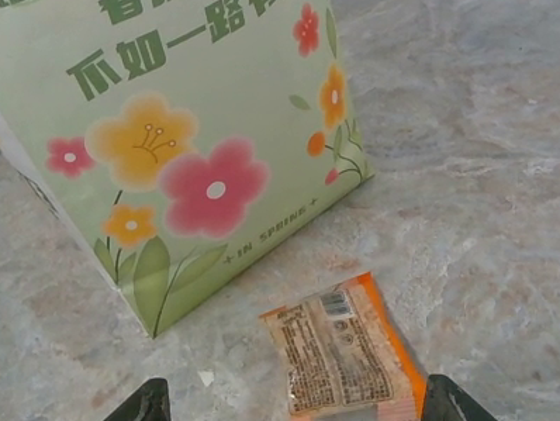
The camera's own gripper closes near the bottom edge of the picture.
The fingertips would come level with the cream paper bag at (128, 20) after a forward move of 19 centimetres.
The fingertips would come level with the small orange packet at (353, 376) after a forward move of 15 centimetres.
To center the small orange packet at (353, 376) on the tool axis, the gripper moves 3 centimetres right and 13 centimetres down.
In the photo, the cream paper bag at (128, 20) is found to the left of the gripper.
